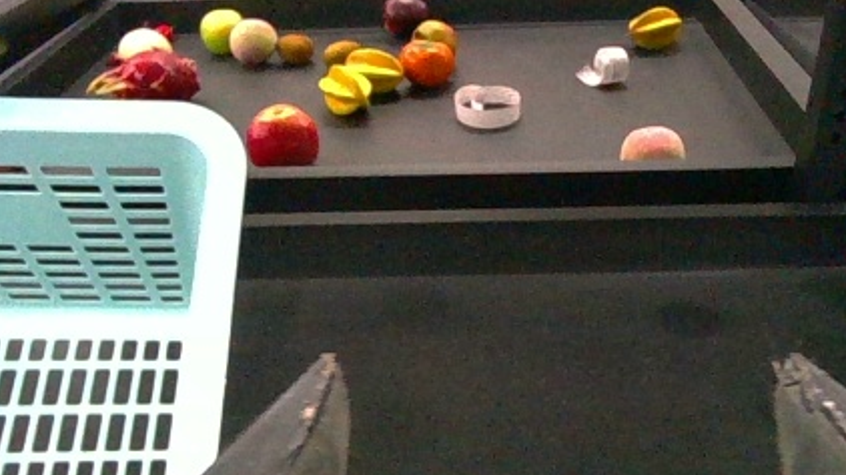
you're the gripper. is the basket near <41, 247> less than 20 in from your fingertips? Yes.
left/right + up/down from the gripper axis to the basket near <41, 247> Left 10.0 in / down 7.0 in.
